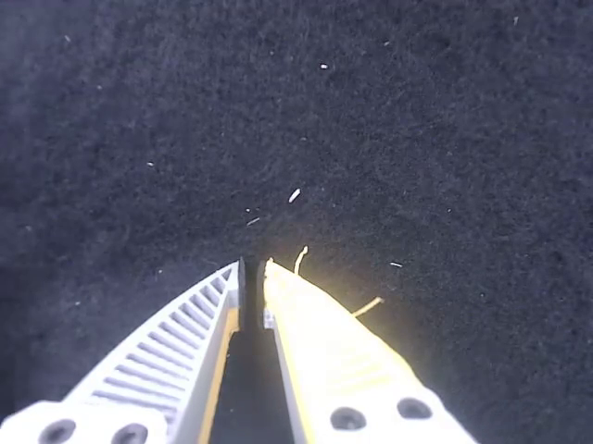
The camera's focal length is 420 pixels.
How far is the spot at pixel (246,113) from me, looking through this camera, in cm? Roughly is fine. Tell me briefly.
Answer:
Depth: 13 cm.
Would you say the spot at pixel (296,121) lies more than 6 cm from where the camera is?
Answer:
Yep.
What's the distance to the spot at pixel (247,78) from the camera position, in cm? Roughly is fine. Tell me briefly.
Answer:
Approximately 13 cm.
